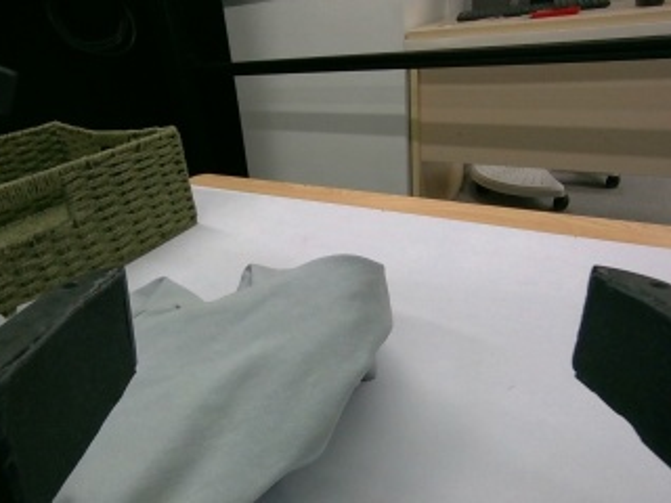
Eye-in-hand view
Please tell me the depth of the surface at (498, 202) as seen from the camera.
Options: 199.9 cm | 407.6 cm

199.9 cm

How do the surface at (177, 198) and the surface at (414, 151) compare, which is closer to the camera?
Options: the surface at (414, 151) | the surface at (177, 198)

the surface at (177, 198)

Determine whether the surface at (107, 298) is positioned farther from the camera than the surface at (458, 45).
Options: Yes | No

No

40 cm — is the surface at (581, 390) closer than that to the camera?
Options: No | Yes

Yes

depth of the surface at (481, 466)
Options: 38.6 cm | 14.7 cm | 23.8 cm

23.8 cm

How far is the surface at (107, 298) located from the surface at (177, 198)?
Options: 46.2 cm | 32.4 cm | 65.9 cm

46.2 cm

